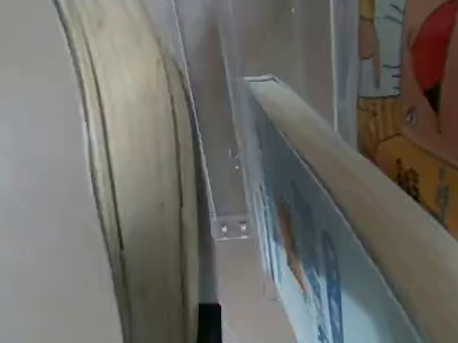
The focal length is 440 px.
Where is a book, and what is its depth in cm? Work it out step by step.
Position in the image: (130, 178)
Opposite edges: (91, 172), (192, 149)
Span in pixels = √((192 - 91)² + (172 - 149)²) = 104 px
Real span ≈ 2.2 cm
Depth = focal length · real span / span in pixels = 440 · 2.2 / 104 = 9.3 cm
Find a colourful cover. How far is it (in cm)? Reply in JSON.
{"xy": [443, 67], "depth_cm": 11.7}
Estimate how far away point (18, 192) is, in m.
0.46
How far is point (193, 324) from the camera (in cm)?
10.5
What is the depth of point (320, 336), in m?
0.22
